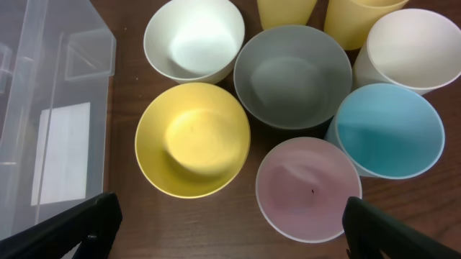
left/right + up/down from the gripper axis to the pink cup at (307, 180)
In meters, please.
The alignment correction needed for the pink cup at (307, 180) in the tool frame is 0.084 m right and 0.082 m down.
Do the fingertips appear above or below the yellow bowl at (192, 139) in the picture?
In the picture, the fingertips are below the yellow bowl at (192, 139).
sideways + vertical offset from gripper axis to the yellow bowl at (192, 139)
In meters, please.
The in-plane displacement from the gripper axis to the yellow bowl at (192, 139) amounts to 0.044 m left and 0.057 m down.
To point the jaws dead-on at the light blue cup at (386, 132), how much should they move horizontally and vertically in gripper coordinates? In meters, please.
Aligning the claw with the light blue cup at (386, 132) in the gripper frame takes 0.157 m right and 0.028 m down.
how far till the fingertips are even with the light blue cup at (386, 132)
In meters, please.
0.138 m.
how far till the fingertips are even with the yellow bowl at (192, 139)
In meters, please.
0.175 m.
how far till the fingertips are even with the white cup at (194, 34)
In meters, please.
0.269 m.
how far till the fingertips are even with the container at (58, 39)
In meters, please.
0.260 m.
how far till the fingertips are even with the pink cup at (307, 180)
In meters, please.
0.132 m.
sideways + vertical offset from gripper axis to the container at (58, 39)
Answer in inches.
To line the gripper up with the container at (58, 39) in its own frame, it should move 9.1 in left and 2.0 in up.
